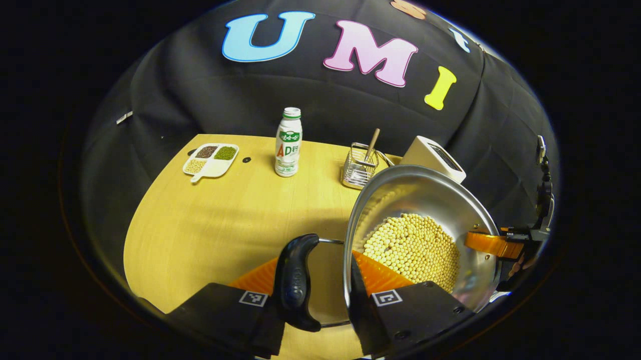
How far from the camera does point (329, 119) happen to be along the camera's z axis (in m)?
0.595

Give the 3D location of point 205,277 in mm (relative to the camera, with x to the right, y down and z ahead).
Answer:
(-216, 202, 190)

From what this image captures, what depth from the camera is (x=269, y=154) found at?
1.662ft

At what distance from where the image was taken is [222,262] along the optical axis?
8.99 inches

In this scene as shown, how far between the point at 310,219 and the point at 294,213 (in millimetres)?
41

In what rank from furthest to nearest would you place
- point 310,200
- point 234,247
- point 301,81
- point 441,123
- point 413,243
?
1. point 441,123
2. point 301,81
3. point 310,200
4. point 234,247
5. point 413,243

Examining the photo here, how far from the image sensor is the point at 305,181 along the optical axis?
44.5 centimetres

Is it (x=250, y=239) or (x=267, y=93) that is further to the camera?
(x=267, y=93)

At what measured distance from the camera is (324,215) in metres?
0.370

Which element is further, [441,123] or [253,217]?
[441,123]

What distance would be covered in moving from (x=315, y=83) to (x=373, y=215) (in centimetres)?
54.0

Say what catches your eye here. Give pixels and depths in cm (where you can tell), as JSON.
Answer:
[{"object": "bottle", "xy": [289, 142], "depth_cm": 35.8}, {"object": "wire utensil holder", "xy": [358, 167]}, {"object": "worktop", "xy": [210, 230], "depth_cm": 27.1}]

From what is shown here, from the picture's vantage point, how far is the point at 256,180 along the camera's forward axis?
411 mm

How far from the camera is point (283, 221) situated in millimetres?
335

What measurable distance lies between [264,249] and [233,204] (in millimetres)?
147

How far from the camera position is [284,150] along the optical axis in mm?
372

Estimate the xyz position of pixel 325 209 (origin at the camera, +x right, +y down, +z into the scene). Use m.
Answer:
(0.013, 0.073, 0.383)

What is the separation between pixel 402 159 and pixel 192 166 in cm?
73.2
